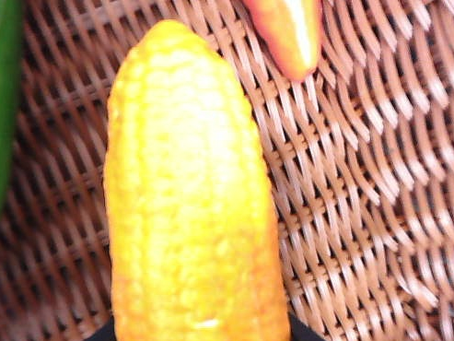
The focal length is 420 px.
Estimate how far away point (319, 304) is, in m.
0.153
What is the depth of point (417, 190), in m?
0.138
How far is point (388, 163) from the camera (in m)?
0.142
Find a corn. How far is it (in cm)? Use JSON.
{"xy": [192, 258], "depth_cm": 8.5}
